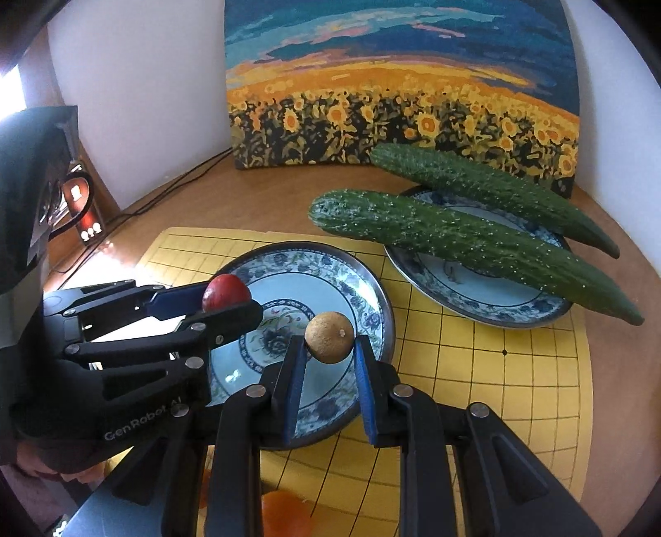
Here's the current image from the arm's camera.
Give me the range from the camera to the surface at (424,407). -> 6.6 centimetres
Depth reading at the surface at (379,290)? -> 15.7 centimetres
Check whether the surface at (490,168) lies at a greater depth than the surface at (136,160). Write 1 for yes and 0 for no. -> 0
